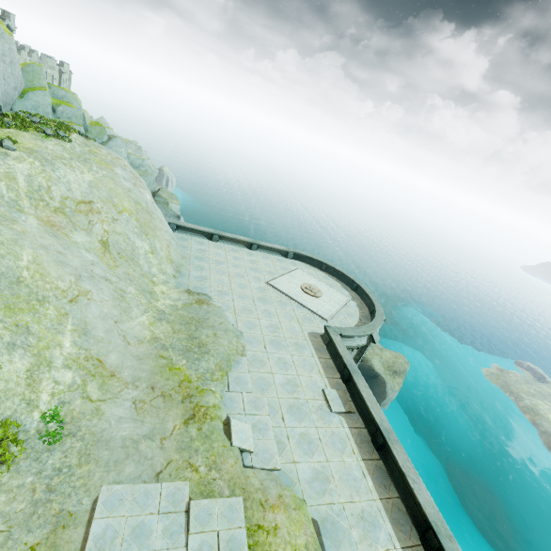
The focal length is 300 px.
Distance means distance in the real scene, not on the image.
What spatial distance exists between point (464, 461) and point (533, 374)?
88.0 ft

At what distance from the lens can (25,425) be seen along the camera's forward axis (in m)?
9.06

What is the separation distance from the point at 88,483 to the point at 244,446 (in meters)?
4.86

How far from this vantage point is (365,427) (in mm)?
14390

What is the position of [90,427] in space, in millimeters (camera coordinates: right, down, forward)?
(-5914, 4873, 9796)

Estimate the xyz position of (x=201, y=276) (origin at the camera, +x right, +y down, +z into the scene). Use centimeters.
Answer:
(-518, 11, 2131)

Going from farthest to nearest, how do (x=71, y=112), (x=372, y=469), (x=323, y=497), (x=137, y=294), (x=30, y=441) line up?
(x=71, y=112) → (x=137, y=294) → (x=372, y=469) → (x=323, y=497) → (x=30, y=441)

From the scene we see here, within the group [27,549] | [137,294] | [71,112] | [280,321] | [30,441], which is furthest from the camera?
[71,112]

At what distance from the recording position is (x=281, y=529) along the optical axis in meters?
9.10

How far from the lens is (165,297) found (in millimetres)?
17228

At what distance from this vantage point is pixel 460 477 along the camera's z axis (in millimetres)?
32954

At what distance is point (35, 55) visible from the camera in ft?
176

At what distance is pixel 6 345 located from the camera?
956 centimetres

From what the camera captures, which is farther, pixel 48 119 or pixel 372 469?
pixel 48 119

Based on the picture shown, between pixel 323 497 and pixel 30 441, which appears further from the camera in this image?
pixel 323 497

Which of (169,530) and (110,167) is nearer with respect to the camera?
(169,530)

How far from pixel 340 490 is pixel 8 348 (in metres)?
12.4

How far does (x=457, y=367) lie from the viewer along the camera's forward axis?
46348 millimetres

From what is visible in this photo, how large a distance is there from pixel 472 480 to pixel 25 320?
43.0 metres

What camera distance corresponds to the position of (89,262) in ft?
47.4

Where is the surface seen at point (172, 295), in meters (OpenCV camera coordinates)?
(-6.04, 1.20, 17.83)

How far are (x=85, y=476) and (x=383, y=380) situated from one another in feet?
90.5

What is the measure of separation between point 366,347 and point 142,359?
15.2 m
